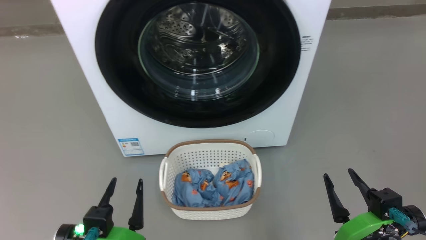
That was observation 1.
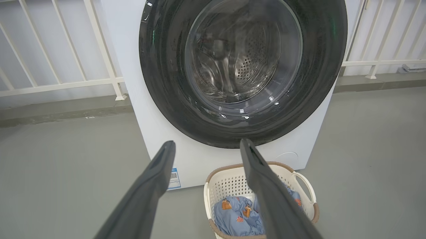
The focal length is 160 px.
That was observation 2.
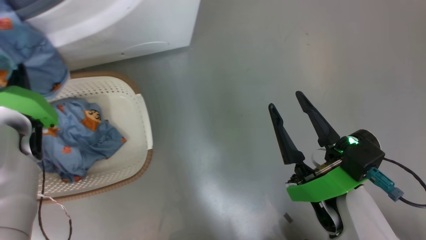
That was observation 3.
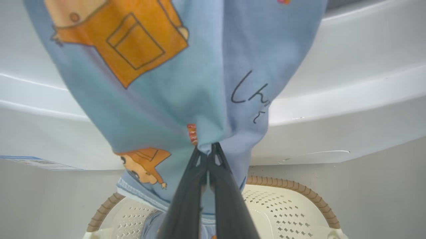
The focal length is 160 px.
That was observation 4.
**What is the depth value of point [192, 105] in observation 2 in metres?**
0.425

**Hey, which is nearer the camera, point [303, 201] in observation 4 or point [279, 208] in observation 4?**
point [303, 201] in observation 4

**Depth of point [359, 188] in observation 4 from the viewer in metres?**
0.326

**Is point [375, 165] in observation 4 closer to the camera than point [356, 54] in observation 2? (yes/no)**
Yes.

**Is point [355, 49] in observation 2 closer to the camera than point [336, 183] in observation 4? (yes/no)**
No.

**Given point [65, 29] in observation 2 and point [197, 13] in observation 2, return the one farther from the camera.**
point [65, 29] in observation 2

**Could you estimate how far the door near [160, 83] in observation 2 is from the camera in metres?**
0.374

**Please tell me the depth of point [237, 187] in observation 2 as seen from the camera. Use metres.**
0.569

